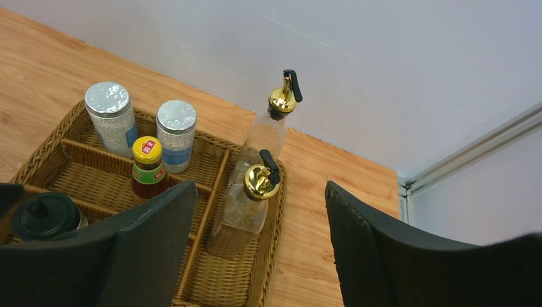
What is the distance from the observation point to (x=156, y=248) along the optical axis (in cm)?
10.1

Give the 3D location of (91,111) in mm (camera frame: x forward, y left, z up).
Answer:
(377, 245, 55)

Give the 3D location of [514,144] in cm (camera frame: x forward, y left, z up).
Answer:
(52.5, -47.5, 1.3)

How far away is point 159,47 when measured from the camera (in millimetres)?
584

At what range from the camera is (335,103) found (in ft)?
1.952

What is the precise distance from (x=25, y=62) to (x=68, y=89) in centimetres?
10.1

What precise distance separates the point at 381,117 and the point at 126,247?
0.601 metres

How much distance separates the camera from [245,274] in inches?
18.27

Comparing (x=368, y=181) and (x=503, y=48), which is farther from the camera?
(x=368, y=181)

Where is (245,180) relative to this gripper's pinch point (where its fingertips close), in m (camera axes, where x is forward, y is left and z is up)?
(0.114, 0.016, -0.008)

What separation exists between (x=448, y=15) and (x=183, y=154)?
18.43 inches

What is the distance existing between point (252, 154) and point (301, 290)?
0.270m

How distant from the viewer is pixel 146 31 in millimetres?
561

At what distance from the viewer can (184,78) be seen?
63.8 cm

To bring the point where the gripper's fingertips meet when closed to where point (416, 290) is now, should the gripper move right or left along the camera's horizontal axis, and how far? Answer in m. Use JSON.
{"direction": "right", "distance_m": 0.037}

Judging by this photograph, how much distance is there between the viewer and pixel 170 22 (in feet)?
1.748

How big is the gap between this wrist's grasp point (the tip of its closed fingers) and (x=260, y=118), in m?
0.239

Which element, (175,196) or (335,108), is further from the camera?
(335,108)

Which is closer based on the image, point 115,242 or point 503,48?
point 115,242

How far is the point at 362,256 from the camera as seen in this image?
3.43 inches

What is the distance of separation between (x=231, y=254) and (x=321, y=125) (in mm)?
366

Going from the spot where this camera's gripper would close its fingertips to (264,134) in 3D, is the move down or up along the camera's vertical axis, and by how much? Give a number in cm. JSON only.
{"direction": "up", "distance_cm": 4.3}

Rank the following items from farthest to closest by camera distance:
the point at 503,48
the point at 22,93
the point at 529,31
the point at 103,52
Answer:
the point at 103,52 > the point at 22,93 > the point at 503,48 > the point at 529,31

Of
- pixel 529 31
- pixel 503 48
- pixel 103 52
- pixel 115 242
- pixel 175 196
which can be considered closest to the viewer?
pixel 115 242

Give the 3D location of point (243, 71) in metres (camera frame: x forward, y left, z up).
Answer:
(0.585, 0.054, 0.171)

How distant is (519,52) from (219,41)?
0.509m

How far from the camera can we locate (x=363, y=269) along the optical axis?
8.7 centimetres
